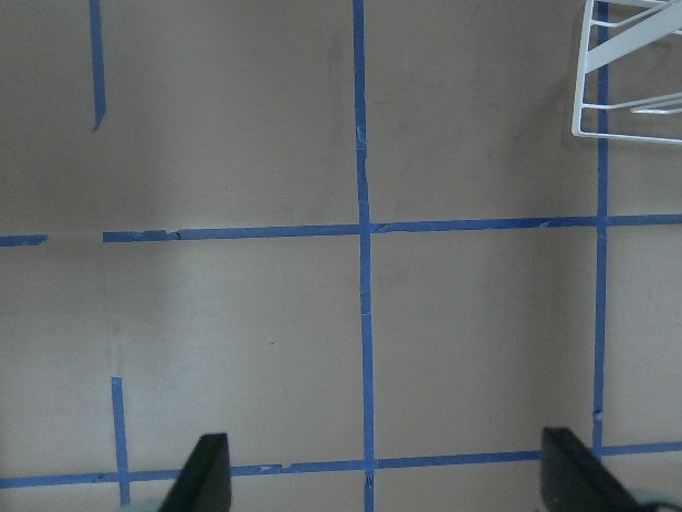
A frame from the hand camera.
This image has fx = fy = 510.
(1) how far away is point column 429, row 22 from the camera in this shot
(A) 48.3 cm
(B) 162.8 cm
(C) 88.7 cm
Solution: (A) 48.3 cm
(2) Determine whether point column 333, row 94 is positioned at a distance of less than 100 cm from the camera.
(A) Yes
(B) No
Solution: (A) Yes
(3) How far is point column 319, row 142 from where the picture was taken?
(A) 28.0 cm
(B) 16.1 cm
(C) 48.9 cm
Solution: (C) 48.9 cm
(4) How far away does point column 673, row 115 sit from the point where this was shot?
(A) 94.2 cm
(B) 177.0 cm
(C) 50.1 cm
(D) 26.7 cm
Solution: (C) 50.1 cm
